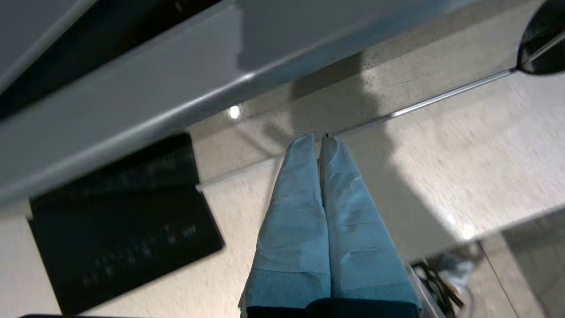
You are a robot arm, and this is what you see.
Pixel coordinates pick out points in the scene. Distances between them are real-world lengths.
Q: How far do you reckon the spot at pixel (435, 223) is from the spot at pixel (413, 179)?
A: About 5.4 cm.
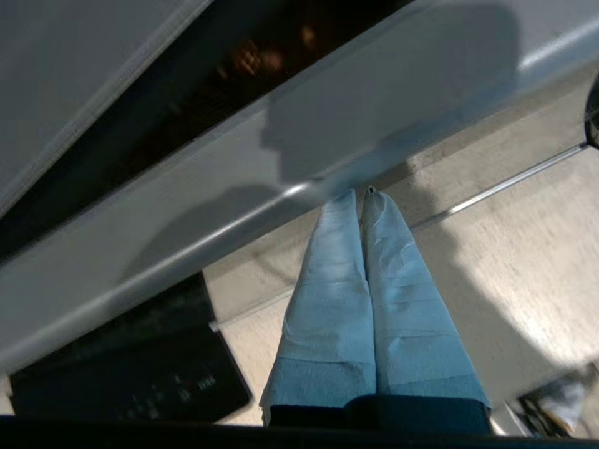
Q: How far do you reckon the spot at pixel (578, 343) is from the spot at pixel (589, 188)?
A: About 13.0 cm.
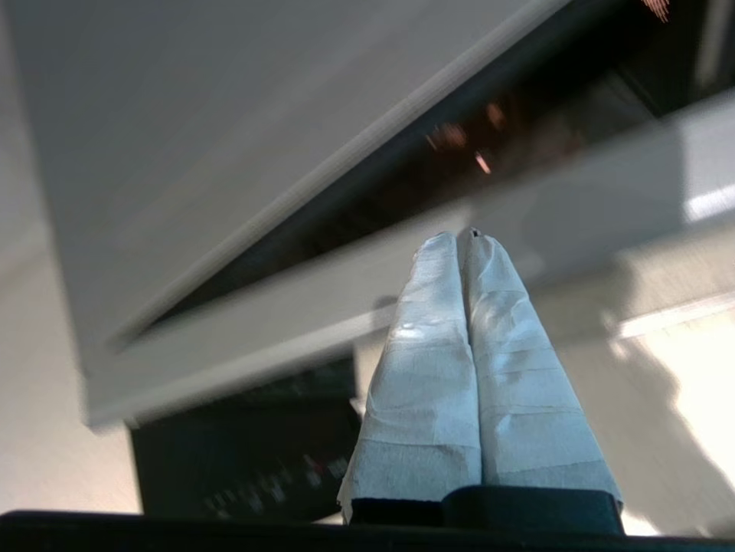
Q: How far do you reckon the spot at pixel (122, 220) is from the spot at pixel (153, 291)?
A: About 4.5 cm.
